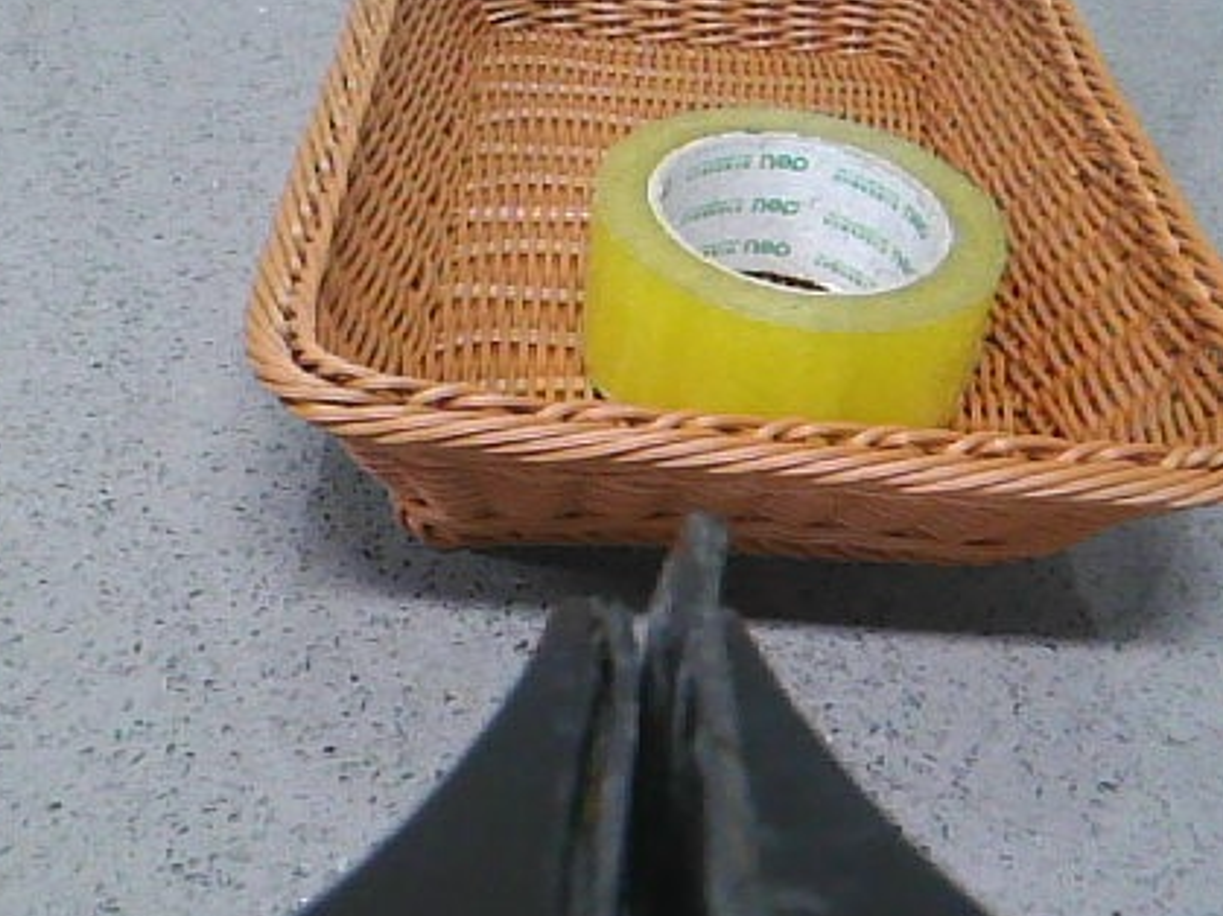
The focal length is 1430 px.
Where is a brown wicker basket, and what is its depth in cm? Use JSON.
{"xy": [550, 4], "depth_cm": 56.4}
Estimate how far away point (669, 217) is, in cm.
40.5
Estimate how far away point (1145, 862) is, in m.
0.311
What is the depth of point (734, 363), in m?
0.346
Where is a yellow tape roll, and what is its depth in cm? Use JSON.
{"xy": [789, 261], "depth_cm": 43.8}
